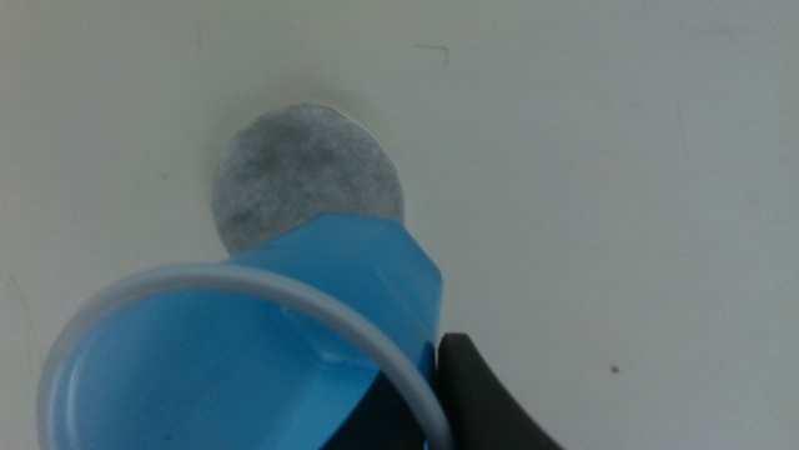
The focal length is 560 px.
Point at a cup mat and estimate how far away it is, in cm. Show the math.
Position in the image: (306, 175)
Edges: (212, 189), (388, 155)
Size in pixels = √((388 - 212)² + (189 - 155)²) = 179 px
Physical size ≈ 7.9 cm
Depth = focal length · physical size / size in pixels = 560 · 7.9 / 179 = 24.7 cm
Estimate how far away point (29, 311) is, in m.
0.276
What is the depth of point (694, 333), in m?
0.240
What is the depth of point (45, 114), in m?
0.260
